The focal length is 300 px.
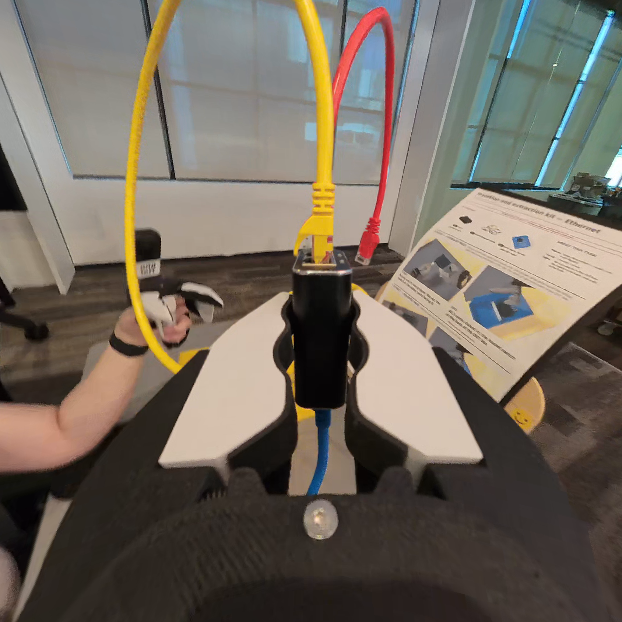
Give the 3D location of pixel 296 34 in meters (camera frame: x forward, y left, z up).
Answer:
(2.504, 0.114, 2.316)

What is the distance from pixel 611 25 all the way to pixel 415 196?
3470 millimetres

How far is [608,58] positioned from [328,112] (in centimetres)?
642.0

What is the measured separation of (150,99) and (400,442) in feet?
10.16

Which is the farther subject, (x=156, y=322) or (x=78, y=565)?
(x=156, y=322)

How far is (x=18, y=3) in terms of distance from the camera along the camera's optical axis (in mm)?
1920

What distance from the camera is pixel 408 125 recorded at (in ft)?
10.42

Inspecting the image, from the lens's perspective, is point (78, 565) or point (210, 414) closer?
point (78, 565)

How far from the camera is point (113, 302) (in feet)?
7.66

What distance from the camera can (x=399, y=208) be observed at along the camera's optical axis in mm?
3613

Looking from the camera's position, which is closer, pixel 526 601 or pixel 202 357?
pixel 526 601

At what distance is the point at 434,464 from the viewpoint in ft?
0.20

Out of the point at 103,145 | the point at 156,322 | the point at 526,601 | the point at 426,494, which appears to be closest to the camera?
the point at 526,601

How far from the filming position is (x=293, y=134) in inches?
113.22

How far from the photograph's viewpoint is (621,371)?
2043mm

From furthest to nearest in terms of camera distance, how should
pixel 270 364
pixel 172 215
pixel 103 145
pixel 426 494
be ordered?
pixel 172 215
pixel 103 145
pixel 270 364
pixel 426 494

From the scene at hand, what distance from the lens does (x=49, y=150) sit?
2.25m

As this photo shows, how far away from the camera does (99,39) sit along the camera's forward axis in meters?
2.12

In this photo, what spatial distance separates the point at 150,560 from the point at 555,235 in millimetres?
534

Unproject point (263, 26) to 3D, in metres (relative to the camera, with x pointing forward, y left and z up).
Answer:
(2.400, 0.373, 2.269)

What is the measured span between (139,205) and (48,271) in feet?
2.84

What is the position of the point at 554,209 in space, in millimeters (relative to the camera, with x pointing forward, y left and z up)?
(427, -366, 152)

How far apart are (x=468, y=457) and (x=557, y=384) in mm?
2462
